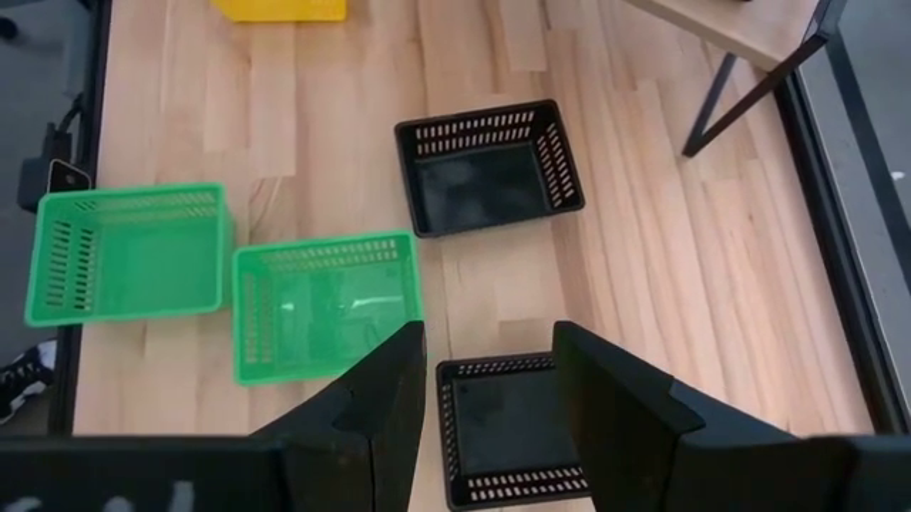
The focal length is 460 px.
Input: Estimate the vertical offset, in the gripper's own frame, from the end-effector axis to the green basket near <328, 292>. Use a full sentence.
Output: The up/down offset of the green basket near <328, 292> from the tool axis, in the gripper's frame, is 12.5 cm down.
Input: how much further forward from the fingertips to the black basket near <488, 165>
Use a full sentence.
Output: Along where the gripper points, the separation between its tips and the black basket near <488, 165> is 38.2 cm.
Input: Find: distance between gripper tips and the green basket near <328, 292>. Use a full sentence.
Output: From the fingertips, the distance to the green basket near <328, 292> comes to 34.7 cm.
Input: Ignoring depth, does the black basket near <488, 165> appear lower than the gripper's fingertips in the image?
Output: No.
